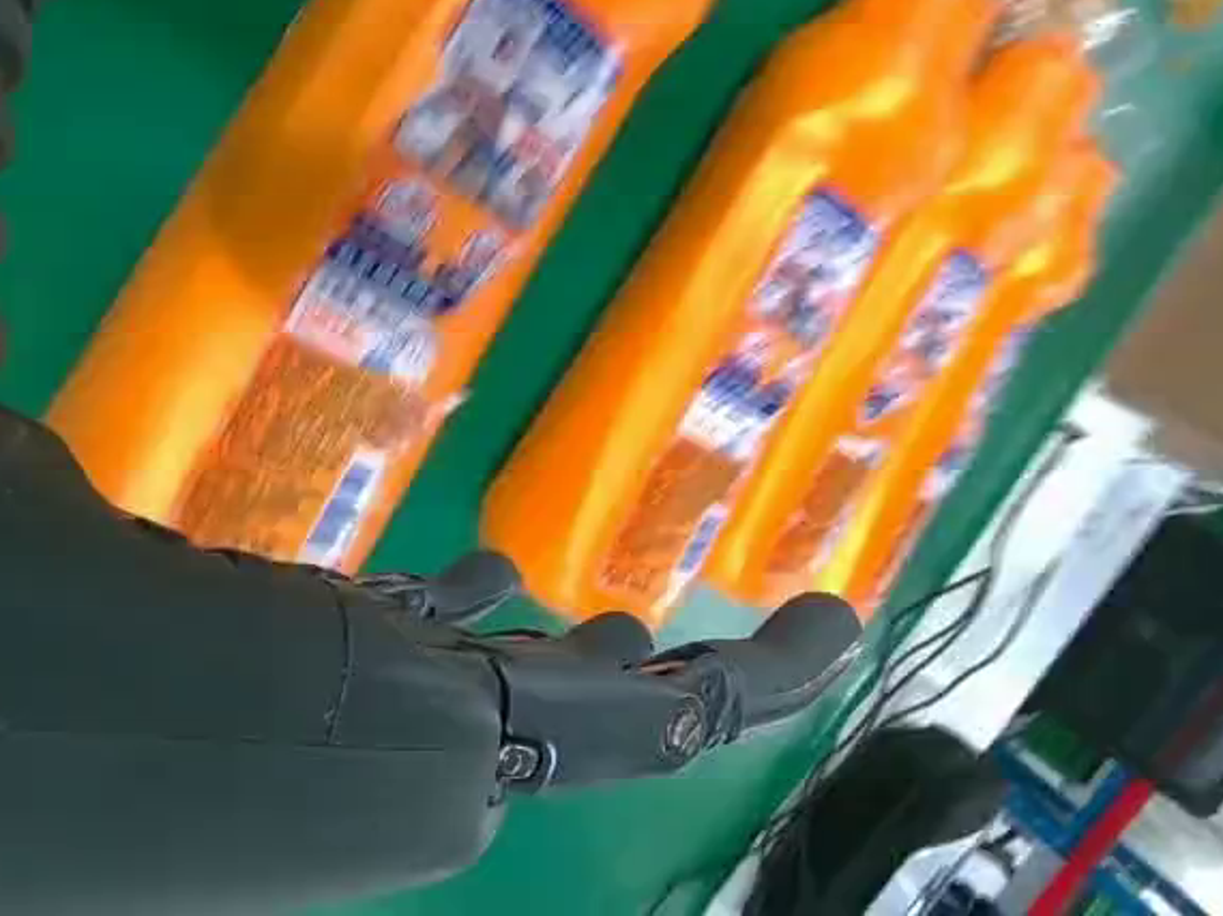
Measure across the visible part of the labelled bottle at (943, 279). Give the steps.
Physical span ≈ 27.0 cm
Opposite edges: (759, 603), (1075, 50)
Span in the image = √((1075 - 759)² + (603 - 50)²) = 637 px
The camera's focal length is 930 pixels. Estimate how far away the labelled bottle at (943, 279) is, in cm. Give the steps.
Distance = focal length · physical span / span in the image = 930 · 27.0 / 637 = 39.4 cm
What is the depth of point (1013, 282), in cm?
43.7
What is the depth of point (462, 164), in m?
0.215
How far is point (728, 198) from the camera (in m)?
0.320
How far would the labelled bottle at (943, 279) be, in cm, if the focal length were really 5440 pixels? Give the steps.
Distance = focal length · physical span / span in the image = 5440 · 27.0 / 637 = 230.6 cm
